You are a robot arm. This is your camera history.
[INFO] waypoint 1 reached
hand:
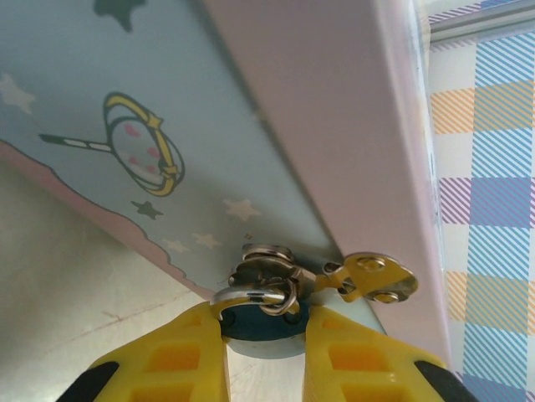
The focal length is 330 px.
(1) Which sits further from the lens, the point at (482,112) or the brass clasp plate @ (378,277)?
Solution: the point at (482,112)
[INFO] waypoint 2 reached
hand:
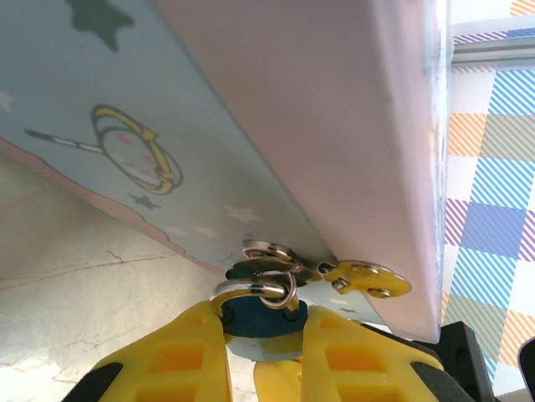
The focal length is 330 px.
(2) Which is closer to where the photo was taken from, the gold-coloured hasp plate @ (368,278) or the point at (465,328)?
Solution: the gold-coloured hasp plate @ (368,278)
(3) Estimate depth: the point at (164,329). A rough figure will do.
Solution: 8 cm
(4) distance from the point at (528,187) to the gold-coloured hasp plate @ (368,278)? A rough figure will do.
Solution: 67 cm
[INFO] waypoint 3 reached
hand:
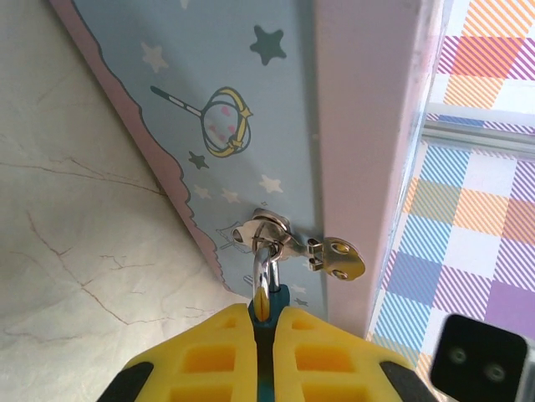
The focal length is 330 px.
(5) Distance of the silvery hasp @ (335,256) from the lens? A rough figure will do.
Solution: 10 cm
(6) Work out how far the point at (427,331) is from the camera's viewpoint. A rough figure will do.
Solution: 62 cm
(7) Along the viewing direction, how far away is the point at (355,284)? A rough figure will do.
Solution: 11 cm
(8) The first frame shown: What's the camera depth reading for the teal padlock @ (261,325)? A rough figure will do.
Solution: 9 cm
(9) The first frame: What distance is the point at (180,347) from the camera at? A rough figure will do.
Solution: 7 cm
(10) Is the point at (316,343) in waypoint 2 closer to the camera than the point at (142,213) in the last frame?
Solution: yes
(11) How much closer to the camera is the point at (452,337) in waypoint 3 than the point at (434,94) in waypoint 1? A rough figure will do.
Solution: 49 cm
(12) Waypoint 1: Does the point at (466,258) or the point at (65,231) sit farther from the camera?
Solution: the point at (466,258)
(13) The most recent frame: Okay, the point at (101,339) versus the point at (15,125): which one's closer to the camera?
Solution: the point at (15,125)
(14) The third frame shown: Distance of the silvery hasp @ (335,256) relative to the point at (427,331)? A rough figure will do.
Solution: 65 cm
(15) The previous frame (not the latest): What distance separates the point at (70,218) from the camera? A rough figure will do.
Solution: 10 cm
